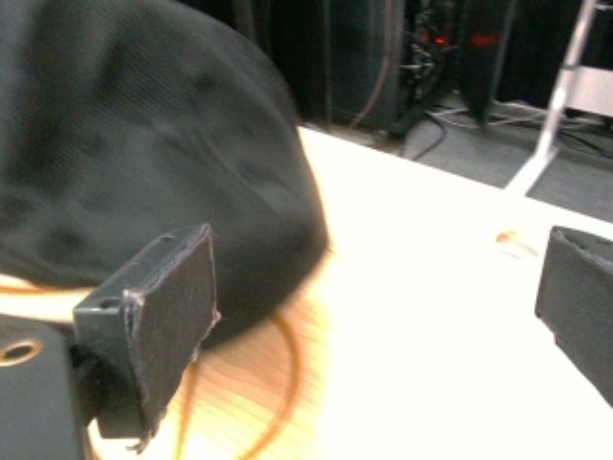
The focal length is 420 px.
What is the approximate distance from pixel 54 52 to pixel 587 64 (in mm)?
1919

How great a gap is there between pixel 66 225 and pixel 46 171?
2.3 cm

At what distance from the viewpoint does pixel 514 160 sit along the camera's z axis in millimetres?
1676

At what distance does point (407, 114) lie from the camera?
182.6cm

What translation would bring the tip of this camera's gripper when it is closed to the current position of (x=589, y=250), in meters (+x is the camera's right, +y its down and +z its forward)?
(0.039, -0.002, -0.034)

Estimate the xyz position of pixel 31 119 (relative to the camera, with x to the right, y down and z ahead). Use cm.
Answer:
(-10.6, -4.2, 16.7)

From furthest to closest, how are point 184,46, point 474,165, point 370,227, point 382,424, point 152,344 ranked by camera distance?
point 474,165
point 370,227
point 382,424
point 184,46
point 152,344

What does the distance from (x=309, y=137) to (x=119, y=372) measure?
0.57m

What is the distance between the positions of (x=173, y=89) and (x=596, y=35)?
186.2 cm

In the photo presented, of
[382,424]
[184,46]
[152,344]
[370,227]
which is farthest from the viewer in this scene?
[370,227]

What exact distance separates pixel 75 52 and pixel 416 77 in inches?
71.86

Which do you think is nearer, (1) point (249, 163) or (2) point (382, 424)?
(1) point (249, 163)

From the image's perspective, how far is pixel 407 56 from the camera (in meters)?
1.68

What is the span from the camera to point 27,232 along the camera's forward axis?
18.0 cm

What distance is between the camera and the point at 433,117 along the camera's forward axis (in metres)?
2.02

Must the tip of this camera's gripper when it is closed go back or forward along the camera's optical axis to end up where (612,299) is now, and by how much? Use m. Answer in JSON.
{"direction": "back", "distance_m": 0.041}

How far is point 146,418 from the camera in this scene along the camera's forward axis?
0.229 feet

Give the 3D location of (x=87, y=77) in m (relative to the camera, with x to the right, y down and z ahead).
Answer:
(-0.084, -0.059, 0.165)

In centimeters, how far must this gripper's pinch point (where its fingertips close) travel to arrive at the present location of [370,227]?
33.6

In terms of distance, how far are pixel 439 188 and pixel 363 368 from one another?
0.26 metres

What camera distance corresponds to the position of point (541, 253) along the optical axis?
1.296 ft

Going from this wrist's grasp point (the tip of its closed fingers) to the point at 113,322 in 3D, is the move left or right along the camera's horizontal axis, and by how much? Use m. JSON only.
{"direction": "left", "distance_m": 0.045}

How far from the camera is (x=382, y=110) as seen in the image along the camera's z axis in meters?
1.73

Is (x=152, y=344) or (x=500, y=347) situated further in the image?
(x=500, y=347)

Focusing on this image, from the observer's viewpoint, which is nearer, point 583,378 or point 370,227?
point 583,378

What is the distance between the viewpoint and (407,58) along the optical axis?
168.2cm

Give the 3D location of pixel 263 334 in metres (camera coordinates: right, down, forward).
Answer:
(-0.035, 0.085, 0.344)
